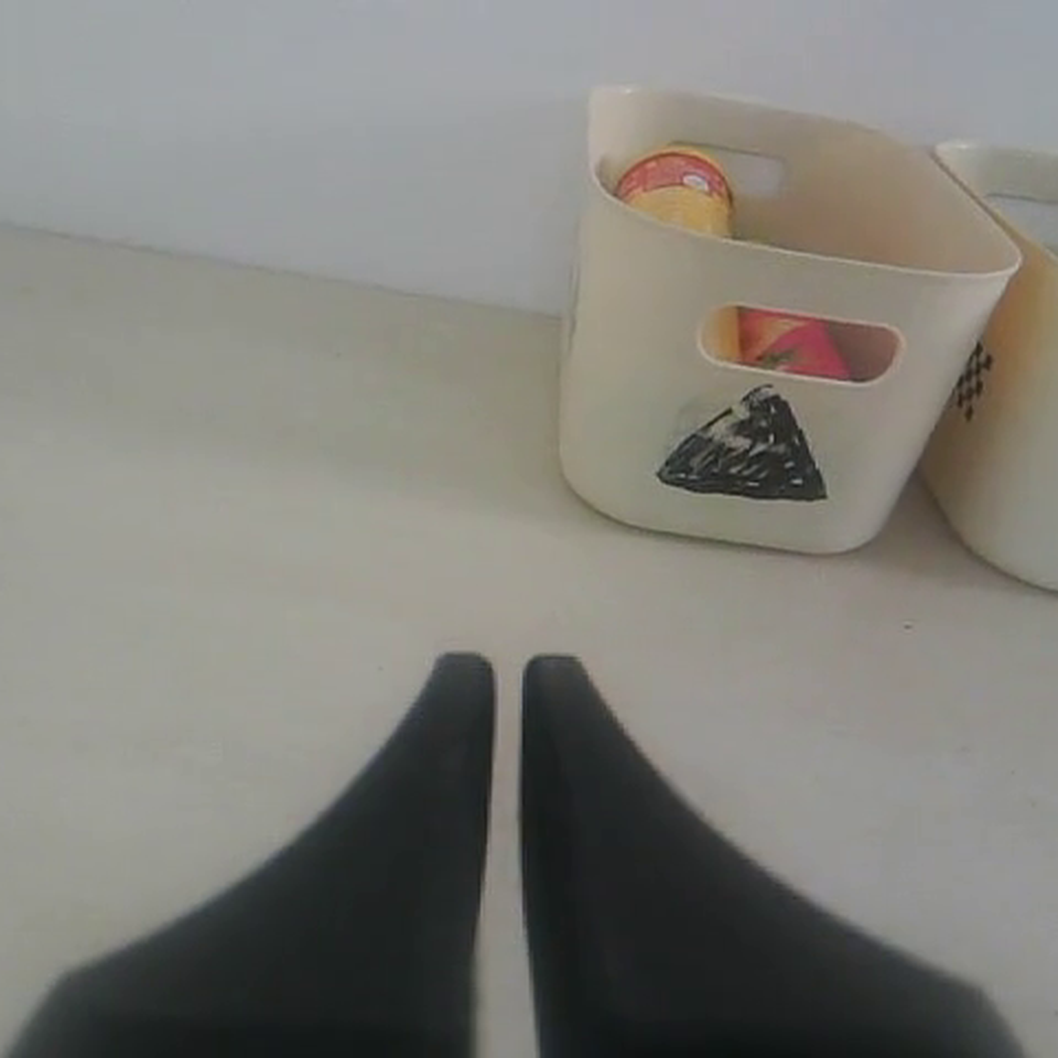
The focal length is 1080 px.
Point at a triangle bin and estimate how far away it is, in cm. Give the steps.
Pixel: (640, 353)
Opposite edges: (572, 298), (969, 356)
Size in the image = √((969 - 572)² + (356 - 298)²) = 401 px
Physical size ≈ 16.5 cm
Depth = focal length × physical size / size in the image = 1080 × 16.5 / 401 = 44.4 cm
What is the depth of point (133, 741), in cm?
35.0
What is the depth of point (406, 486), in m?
0.50
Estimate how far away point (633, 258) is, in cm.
42.1
